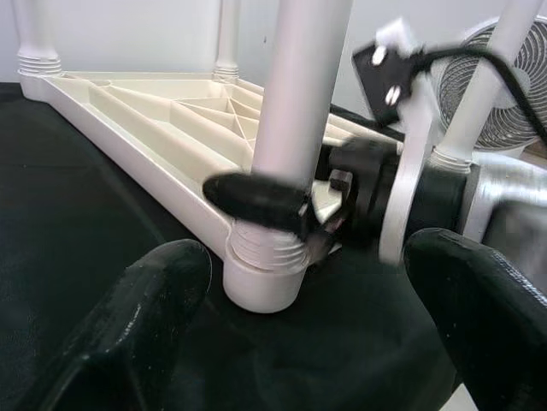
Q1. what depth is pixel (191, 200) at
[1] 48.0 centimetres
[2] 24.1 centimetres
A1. 2

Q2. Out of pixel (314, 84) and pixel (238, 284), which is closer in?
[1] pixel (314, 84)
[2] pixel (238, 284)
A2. 1

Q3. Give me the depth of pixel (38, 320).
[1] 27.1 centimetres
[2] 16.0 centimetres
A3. 2

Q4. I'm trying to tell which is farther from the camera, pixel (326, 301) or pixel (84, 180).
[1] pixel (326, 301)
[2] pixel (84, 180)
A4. 2

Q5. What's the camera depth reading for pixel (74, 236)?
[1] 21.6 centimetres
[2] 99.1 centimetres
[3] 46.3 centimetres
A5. 1

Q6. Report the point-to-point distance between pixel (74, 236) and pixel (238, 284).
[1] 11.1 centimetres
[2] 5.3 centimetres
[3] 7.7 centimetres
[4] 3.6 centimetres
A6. 1

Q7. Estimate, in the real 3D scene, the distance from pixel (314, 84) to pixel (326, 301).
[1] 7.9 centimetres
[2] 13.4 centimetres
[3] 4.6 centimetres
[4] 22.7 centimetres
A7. 2

